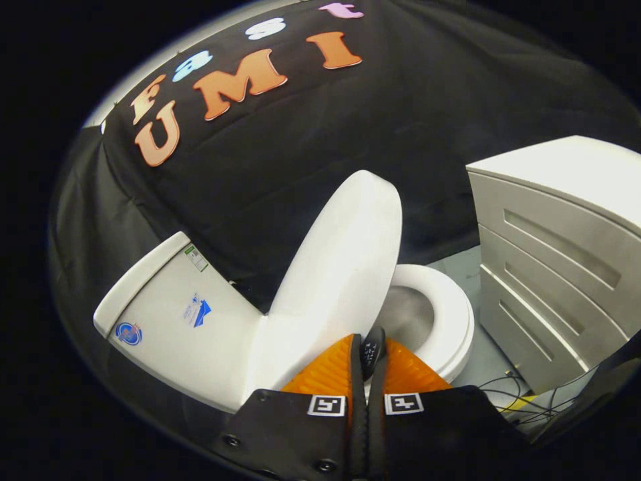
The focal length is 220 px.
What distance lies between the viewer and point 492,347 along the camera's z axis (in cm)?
39.7

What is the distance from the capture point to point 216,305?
0.505 m

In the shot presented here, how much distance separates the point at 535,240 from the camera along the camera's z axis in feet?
0.609

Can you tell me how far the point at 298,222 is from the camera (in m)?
1.082

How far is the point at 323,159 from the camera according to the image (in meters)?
0.916

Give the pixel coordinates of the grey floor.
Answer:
[459,260]

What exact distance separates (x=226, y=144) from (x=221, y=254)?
69.9 cm

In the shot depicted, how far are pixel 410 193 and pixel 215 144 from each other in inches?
39.75

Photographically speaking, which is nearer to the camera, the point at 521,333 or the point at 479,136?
the point at 521,333

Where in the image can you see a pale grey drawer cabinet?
[559, 267]

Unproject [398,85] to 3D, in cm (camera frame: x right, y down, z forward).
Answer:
(29.9, -82.1, 67.9)

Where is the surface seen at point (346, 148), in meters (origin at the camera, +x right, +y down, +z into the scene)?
(0.100, -0.473, 0.881)

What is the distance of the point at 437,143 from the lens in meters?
0.797

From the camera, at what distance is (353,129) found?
834 mm

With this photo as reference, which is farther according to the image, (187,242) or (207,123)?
(207,123)

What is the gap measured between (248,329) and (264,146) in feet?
2.794

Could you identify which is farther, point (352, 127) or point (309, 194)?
point (309, 194)

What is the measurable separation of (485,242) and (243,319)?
659mm

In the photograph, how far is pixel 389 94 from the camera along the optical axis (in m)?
0.718
